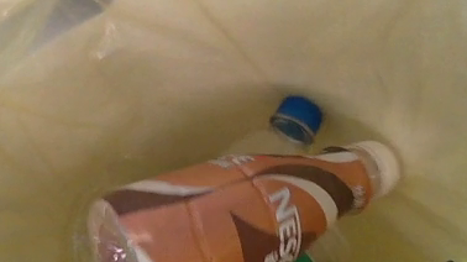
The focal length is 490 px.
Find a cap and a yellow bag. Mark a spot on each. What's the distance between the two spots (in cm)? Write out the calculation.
Cap: pixel (298, 118), depth ≈ 30.7 cm
Yellow bag: pixel (116, 50), depth ≈ 28.7 cm
Offset across the image ≈ 11.8 cm
Depth offset = 30.7 − 28.7 = 2.0 cm
Straight-line distance = √(offset across the image² + depth offset²) = √(11.8² + 2.0²) = 12.0 cm
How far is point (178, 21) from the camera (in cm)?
28.3
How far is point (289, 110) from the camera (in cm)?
30.9
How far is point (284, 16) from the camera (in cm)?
26.0
